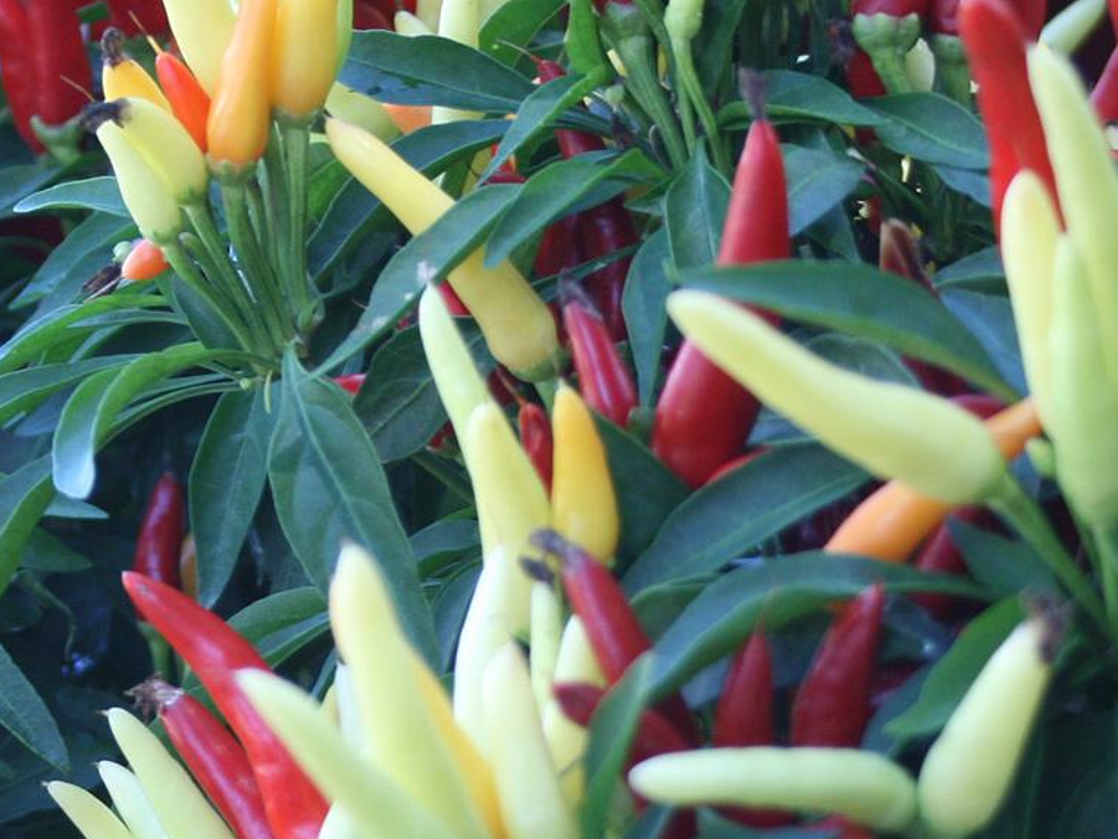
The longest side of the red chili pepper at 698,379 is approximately 2 inches.
